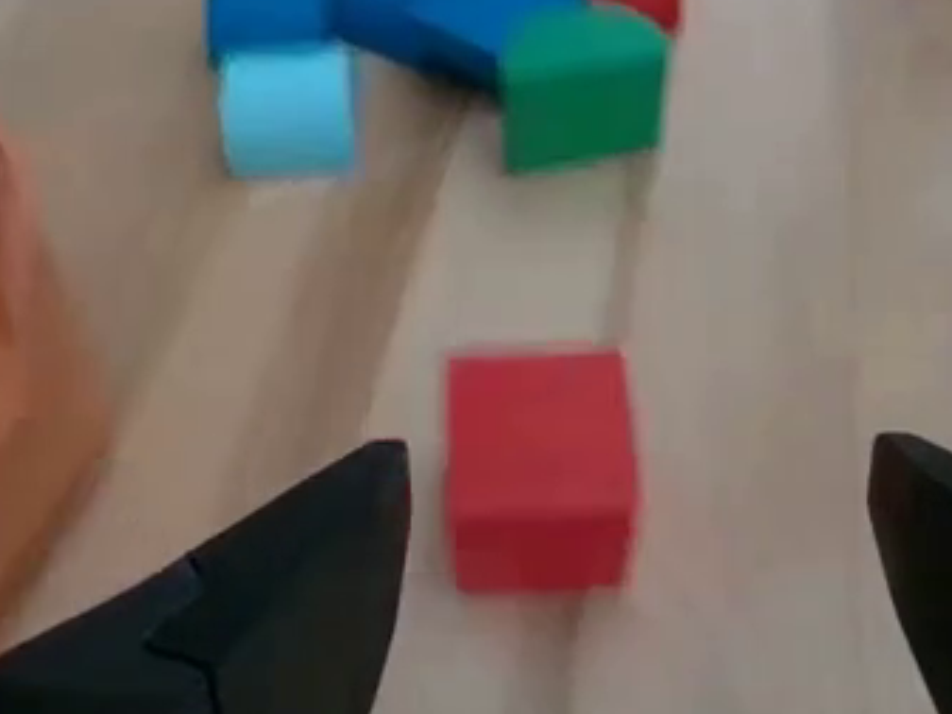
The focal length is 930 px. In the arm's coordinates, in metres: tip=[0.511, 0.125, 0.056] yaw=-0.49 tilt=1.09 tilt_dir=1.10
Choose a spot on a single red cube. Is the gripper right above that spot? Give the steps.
Single red cube: at (539, 468)
Where the gripper would land: (635, 651)
Offset right in the image ≈ -0.014 m
Offset up in the image ≈ 0.016 m
Image right, in the arm's axes = (cos(yaw), sin(yaw)) = (cos(-0.49), sin(-0.49)) = (0.882, -0.471)
Image up, in the arm's axes = (-sin(yaw), cos(yaw)) = (0.471, 0.882)
Move = offset right × image right + offset up × image up = -0.014 × (0.882, -0.471) + 0.016 × (0.471, 0.882) = (-0.005, 0.021) m
Target = tip + move = (0.511, 0.125) + (-0.005, 0.021) = (0.506, 0.146) m
Length of the move = √((-0.005)² + 0.021²) = 0.022 m
Lined up (within 0.02 m)? 0.022 ≥ 0.02, so no
